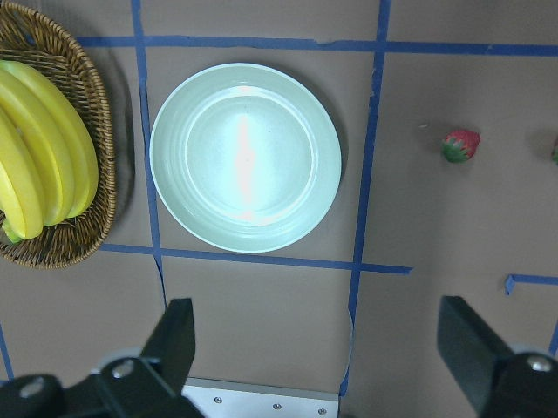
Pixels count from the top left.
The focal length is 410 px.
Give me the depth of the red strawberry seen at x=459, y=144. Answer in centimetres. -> Close to 38.2 cm.
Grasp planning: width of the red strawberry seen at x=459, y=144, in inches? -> It measures about 1.2 in.
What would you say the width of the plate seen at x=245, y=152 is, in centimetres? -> The plate seen at x=245, y=152: about 19.7 cm.
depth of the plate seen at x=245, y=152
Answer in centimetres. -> 42.9 cm.
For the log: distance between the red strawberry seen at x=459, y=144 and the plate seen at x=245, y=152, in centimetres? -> Best guess: 21.1 cm.
